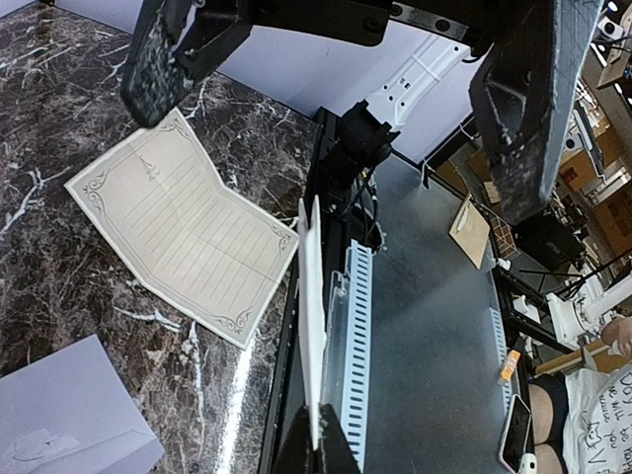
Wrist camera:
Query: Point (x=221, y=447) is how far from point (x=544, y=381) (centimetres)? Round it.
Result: 86
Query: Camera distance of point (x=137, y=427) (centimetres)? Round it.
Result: 24
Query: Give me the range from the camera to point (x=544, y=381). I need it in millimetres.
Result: 700
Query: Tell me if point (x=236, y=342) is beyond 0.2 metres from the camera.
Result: Yep
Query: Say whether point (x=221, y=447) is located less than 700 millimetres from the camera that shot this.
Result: Yep
